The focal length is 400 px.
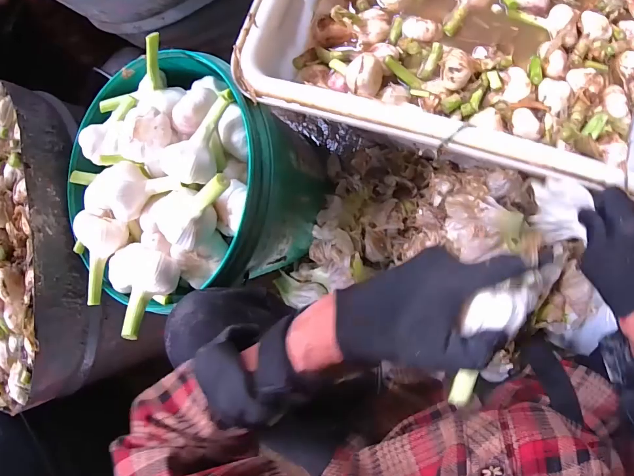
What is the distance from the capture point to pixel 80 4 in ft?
1.475

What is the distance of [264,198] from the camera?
1.354 ft

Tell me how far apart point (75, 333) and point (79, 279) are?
8.3 cm

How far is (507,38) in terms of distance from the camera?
0.408 metres

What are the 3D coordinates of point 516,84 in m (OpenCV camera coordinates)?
(0.219, -0.171, 0.386)

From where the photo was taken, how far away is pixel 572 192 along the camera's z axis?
0.301 metres

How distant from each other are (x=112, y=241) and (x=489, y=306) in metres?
0.408

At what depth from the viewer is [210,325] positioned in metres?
0.346

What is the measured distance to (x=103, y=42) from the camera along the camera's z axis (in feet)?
3.320

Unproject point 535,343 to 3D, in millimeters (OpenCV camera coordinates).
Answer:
(246, 130, 408)

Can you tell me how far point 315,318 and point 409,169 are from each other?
1.248 feet

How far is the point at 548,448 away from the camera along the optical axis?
205 millimetres

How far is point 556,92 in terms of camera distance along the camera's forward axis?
1.252 ft

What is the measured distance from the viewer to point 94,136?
1.480 ft

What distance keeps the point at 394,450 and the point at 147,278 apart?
28.5cm

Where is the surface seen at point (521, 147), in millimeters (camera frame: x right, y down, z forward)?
(182, -81, 322)

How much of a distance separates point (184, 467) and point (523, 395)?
12.78 inches
